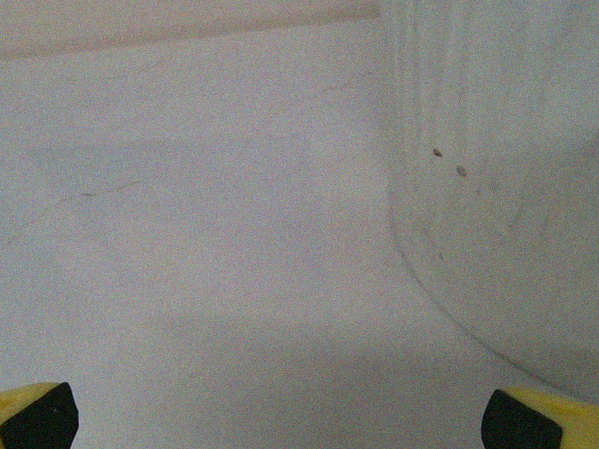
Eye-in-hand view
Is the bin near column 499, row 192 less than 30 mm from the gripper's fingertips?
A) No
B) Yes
A
